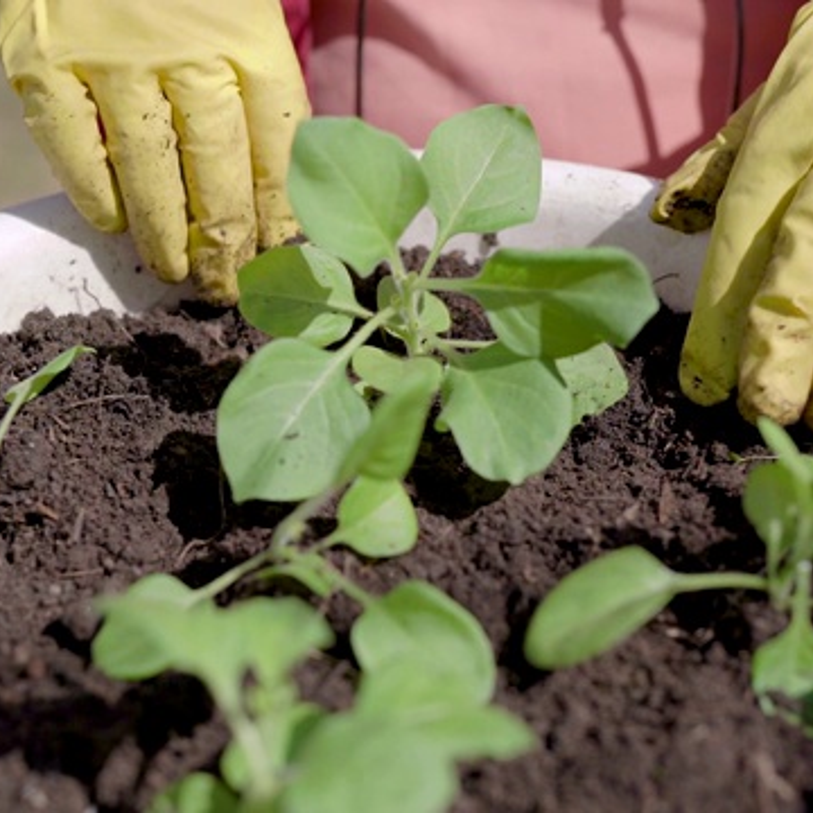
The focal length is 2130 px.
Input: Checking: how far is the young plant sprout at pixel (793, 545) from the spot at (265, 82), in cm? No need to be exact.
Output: approximately 30 centimeters
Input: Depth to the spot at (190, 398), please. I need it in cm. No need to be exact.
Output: approximately 78 centimeters
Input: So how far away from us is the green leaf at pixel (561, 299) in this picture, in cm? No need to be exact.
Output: approximately 67 centimeters
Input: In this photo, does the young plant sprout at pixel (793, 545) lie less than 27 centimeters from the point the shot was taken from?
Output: no
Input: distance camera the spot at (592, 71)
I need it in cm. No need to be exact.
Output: approximately 96 centimeters
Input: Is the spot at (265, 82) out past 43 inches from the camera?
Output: no
